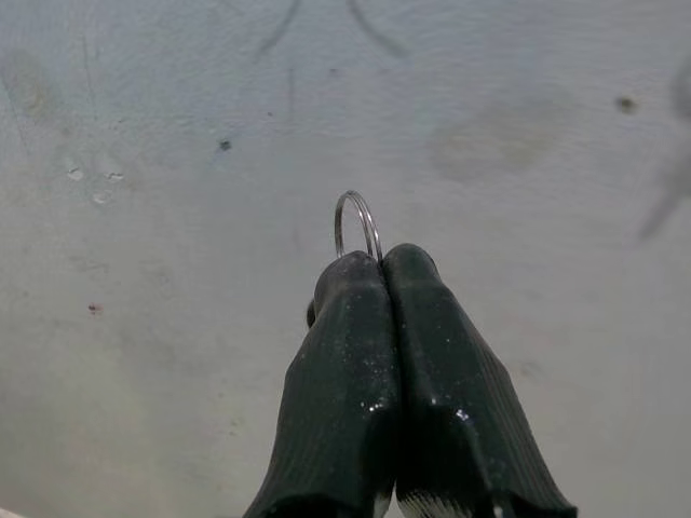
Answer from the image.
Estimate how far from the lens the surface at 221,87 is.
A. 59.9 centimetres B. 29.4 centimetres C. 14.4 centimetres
B

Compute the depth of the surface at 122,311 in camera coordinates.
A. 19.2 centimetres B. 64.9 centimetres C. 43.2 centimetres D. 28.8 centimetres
C

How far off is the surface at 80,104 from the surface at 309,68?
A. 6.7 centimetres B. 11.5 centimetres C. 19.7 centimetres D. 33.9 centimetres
C

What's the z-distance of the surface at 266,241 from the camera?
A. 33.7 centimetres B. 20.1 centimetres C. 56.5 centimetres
A

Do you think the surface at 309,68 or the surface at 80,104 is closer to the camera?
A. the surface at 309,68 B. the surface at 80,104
A

